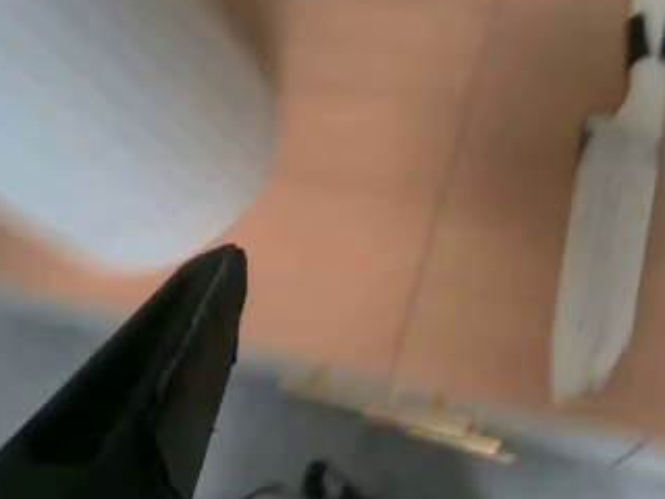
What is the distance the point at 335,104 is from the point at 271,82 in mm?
52

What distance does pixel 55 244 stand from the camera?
1.565 feet

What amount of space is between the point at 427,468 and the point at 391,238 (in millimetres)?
813

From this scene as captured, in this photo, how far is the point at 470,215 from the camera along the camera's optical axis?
0.395m

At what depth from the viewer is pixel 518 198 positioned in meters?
0.389

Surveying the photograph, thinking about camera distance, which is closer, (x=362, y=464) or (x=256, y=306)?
(x=256, y=306)

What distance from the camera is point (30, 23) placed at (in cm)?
29.0

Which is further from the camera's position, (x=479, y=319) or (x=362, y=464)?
(x=362, y=464)

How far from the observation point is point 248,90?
0.429m

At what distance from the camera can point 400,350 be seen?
377 mm

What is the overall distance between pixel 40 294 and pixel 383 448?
800 mm

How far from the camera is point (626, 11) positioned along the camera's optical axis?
0.416 metres

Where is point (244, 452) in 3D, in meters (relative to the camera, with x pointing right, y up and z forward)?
(-0.154, -0.366, 1.245)

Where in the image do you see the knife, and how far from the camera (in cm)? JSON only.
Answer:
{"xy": [612, 217], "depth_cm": 35.1}

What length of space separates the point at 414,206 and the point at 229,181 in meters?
0.110

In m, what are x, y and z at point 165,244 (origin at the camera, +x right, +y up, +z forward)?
(-0.096, 0.002, 0.422)

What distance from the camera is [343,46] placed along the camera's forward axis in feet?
1.538
